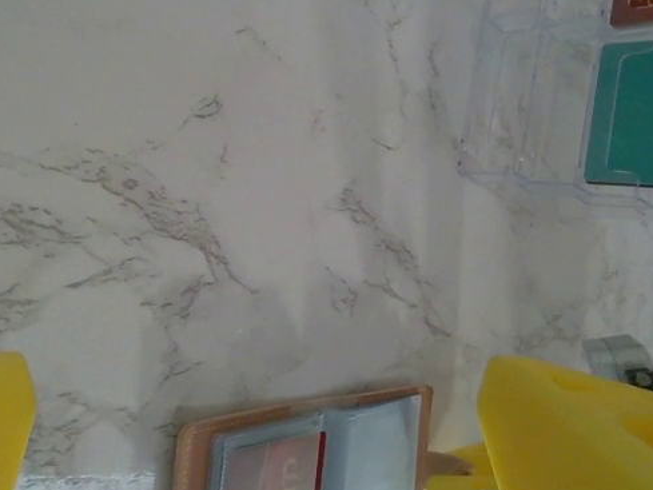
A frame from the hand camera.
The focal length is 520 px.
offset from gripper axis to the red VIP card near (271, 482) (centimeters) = right 1, down 13
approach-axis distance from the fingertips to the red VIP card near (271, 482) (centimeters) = 6
